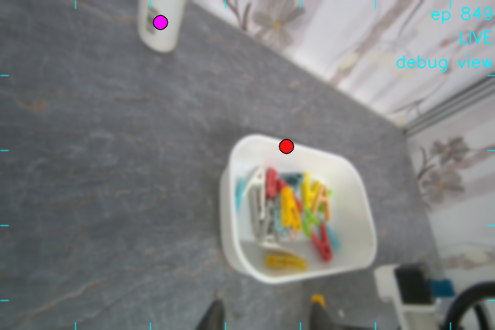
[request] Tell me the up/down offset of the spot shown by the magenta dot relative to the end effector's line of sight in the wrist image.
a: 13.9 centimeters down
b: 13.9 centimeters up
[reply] b
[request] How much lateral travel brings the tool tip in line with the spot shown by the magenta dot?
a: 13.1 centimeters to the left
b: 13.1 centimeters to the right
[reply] a
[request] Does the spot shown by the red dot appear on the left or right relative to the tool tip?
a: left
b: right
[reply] b
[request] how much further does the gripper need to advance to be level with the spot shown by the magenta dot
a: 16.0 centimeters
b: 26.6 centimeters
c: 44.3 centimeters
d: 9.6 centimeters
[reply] b
